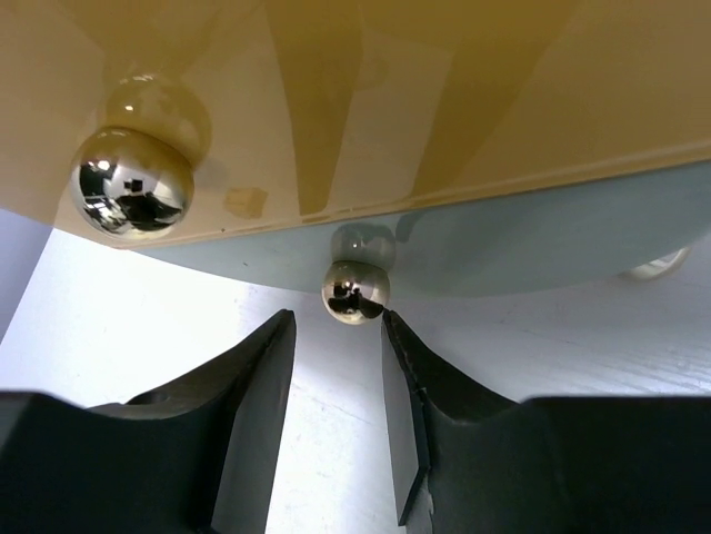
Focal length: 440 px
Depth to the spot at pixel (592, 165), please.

2.8 inches.

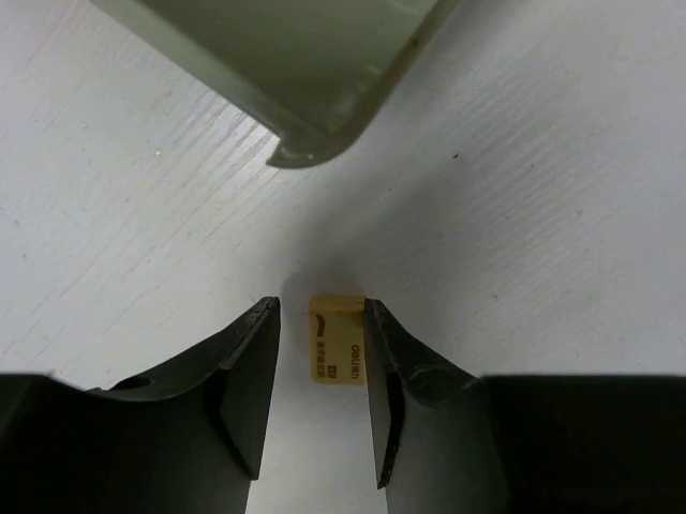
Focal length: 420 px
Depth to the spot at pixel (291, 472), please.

7.7 inches.

